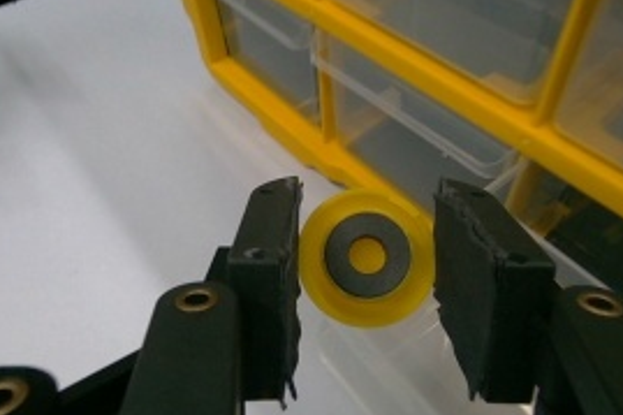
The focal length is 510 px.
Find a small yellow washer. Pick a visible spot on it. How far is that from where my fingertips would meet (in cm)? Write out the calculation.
Where the fingertips would meet: at (356, 210), depth ≈ 11.2 cm
Small yellow washer: at (367, 242), depth ≈ 8.8 cm
Forward = object depth - fingertip depth = 8.8 - 11.2 = -2.4 cm
Right of the fingertips ≈ 0.0 cm
Down from the fingertips ≈ 0.4 cm
Total distance = √(forward² + right² + down²) = √((-2.4)² + 0.0² + 0.4²) = 2.4 cm
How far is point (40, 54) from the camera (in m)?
0.443
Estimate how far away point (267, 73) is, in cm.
33.8
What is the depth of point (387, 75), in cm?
22.4
